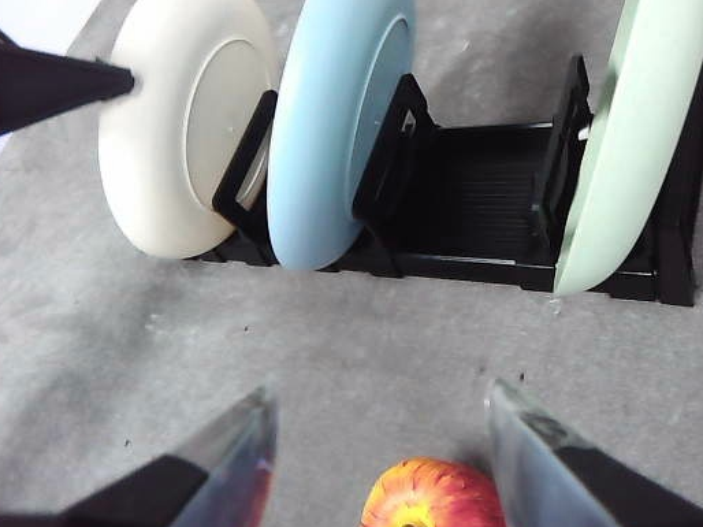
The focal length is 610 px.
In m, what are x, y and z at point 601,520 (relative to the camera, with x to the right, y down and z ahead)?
(0.034, 0.035, 0.081)

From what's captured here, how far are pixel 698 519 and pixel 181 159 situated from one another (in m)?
0.370

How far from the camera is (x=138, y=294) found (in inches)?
21.85

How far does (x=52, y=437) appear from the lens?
51.6cm

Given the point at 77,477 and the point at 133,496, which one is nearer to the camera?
the point at 133,496

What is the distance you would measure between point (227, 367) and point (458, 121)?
254 millimetres

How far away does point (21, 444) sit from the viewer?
1.744ft

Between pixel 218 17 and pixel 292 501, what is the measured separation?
12.00 inches

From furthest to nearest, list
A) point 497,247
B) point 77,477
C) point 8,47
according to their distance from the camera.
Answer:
point 77,477 > point 497,247 > point 8,47

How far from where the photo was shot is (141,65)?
36.0 cm

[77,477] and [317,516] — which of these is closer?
[317,516]

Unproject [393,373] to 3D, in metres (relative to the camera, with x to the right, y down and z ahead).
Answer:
(0.026, 0.069, 0.385)

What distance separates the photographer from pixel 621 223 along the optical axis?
0.750 ft

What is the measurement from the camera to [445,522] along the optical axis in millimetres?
259

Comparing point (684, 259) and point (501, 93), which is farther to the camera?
point (501, 93)

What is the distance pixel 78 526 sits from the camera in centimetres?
6.1

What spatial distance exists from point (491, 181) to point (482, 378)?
140 mm

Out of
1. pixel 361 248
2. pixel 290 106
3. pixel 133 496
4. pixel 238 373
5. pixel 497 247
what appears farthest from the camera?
pixel 238 373

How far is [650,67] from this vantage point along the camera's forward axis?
0.201 meters

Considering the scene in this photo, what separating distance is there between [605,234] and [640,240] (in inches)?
3.24

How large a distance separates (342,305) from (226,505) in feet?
1.097

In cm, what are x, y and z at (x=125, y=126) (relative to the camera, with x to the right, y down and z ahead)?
(-12.9, -7.8, 36.3)

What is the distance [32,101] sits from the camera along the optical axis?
327 mm
